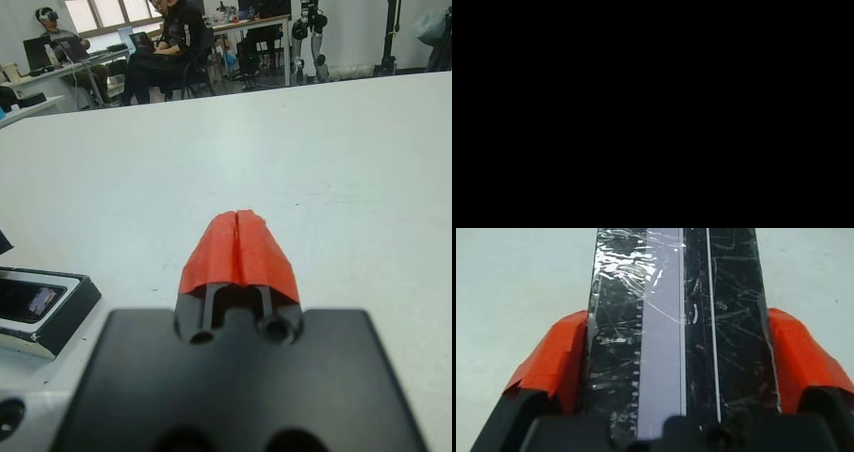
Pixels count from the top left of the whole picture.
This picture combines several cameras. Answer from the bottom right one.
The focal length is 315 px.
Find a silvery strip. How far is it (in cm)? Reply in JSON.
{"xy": [666, 293], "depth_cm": 11.6}
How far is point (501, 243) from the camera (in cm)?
17.9
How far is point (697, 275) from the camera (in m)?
0.119
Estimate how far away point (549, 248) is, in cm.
18.3
